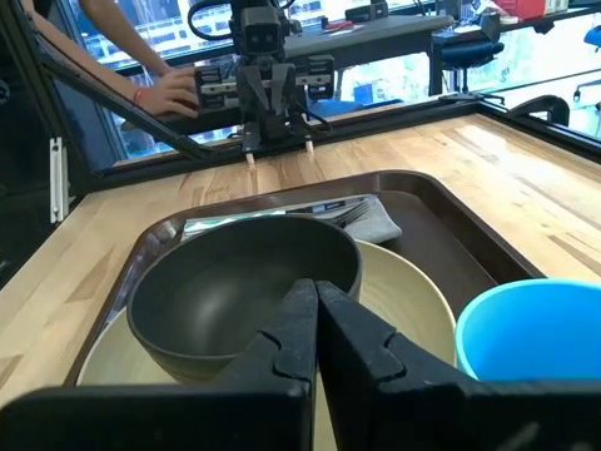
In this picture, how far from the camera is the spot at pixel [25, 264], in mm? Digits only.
538
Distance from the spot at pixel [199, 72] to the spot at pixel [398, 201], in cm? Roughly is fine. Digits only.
31
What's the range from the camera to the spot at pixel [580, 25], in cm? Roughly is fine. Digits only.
344
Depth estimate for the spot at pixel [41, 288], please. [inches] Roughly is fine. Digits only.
18
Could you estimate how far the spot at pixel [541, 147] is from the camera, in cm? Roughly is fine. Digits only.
57
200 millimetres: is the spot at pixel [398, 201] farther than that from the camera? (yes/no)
Yes
